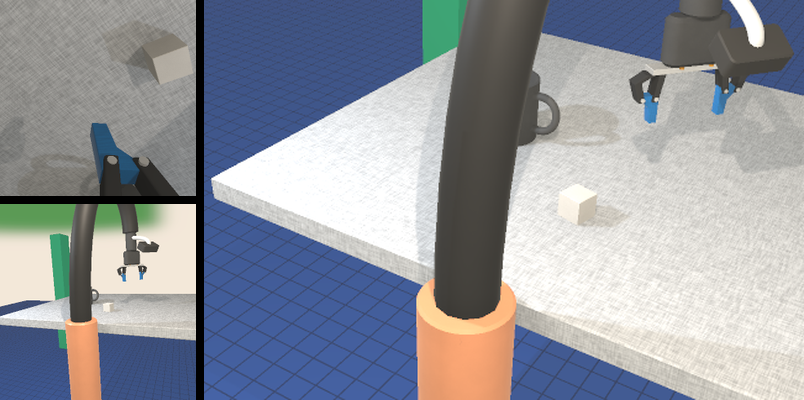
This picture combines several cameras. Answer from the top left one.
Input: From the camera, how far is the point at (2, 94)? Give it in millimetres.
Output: It's about 241 millimetres away.
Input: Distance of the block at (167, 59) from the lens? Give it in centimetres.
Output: About 21.3 centimetres.
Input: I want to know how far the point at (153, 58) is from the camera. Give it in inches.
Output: I'd say 8.3 inches.
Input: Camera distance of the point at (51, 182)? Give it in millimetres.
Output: Its depth is about 337 millimetres.
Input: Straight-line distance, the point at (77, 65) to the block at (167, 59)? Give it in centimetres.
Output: Close to 8.2 centimetres.
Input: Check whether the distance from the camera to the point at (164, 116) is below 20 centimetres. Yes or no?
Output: no
